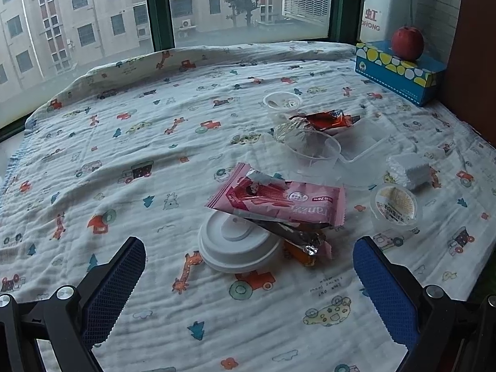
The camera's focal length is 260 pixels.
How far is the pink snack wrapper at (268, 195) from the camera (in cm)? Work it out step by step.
Physical span ≈ 13.0 cm
Endpoints: (222, 184), (344, 215)
Apparent span = √((344 − 222)² + (215 − 184)²) = 126 px
Distance = focal length × physical span ÷ apparent span = 260 × 13.0 ÷ 126 = 26.8 cm
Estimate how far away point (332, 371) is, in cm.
15.8
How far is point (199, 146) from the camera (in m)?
0.40
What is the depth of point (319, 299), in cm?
21.5
